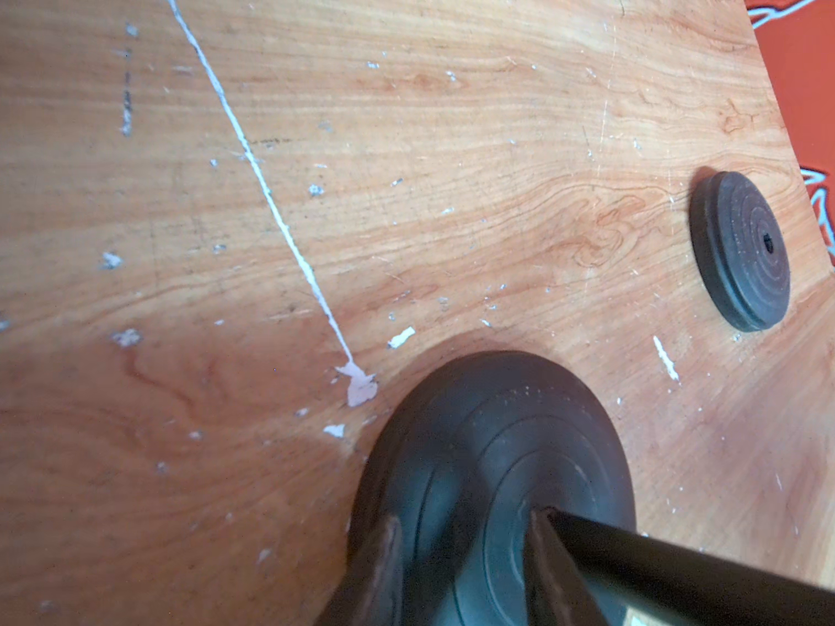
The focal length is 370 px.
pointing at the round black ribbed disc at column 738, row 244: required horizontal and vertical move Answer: right: 181mm, up: 21mm
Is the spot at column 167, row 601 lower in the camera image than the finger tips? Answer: yes
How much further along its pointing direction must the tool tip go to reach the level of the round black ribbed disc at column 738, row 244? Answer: 171mm
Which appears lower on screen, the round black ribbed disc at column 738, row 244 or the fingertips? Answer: the fingertips
